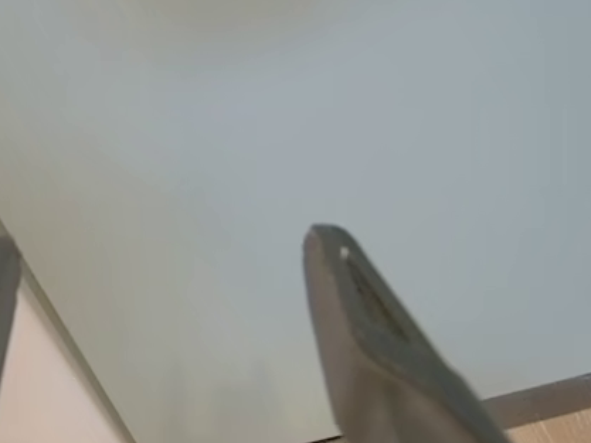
**Question:** depth of point 452,74
Options: 34 cm | 19 cm
**Answer:** 34 cm

**Question:** Please tell me whether point 340,293 or point 501,229 is farther from the camera.
Options: point 340,293 | point 501,229
**Answer:** point 501,229

**Question:** Give me the range from the camera to point 160,329.
Options: 28 cm | 41 cm
**Answer:** 41 cm

